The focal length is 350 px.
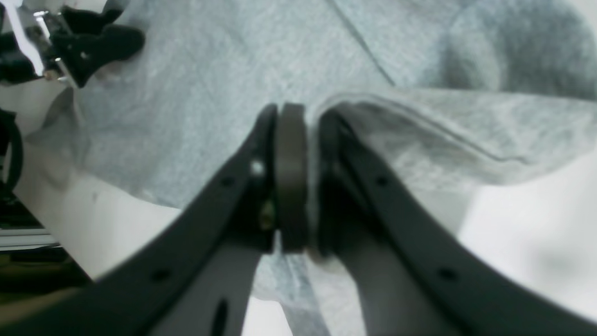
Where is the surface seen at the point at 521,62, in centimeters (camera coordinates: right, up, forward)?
(10.8, 5.1, 16.5)

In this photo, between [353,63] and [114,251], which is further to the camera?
[114,251]

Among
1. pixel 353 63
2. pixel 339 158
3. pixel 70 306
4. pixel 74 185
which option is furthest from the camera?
pixel 74 185

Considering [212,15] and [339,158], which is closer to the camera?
[339,158]

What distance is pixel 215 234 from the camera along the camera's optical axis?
69mm

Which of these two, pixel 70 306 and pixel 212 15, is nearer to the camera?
pixel 70 306

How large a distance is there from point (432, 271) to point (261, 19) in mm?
265

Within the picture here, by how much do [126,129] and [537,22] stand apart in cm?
39.8

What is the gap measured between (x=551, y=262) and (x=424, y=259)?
14.3 centimetres

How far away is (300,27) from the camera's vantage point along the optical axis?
256 mm

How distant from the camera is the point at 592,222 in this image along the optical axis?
15.5 centimetres

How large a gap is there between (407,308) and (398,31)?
0.597 ft

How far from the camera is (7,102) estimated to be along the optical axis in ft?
2.493

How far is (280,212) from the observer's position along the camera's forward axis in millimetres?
96

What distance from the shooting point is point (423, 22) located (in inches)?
7.76

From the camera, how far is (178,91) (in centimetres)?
35.0

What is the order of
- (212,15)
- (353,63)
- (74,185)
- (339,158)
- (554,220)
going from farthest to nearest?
1. (74,185)
2. (212,15)
3. (353,63)
4. (554,220)
5. (339,158)

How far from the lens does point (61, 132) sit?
1.770 ft

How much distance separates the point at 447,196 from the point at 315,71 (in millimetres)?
123

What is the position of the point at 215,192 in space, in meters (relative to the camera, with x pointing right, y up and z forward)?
(-0.019, -0.005, 0.081)

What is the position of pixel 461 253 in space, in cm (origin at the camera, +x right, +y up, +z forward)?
(2.9, -1.5, 6.3)

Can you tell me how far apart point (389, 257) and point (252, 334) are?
23.8cm

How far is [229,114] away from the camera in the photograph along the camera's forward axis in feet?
0.995
